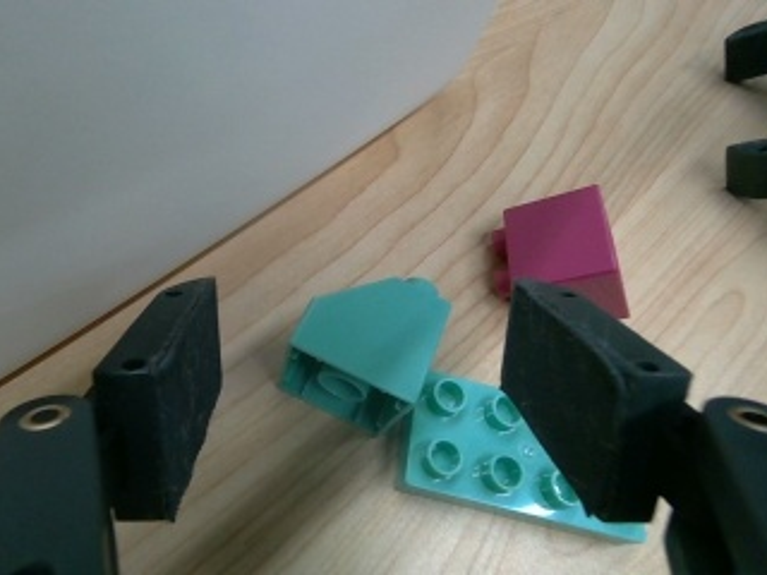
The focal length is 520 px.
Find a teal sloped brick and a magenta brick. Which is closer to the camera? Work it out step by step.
Teal sloped brick: at (367, 348), depth ≈ 11.9 cm
Magenta brick: at (564, 245), depth ≈ 15.3 cm
Compare the depths: 11.9 < 15.3
Answer: teal sloped brick
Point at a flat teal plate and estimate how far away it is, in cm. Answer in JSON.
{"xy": [487, 456], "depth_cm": 13.3}
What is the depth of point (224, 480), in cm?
12.9
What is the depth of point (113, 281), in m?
0.125
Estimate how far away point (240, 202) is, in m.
0.142
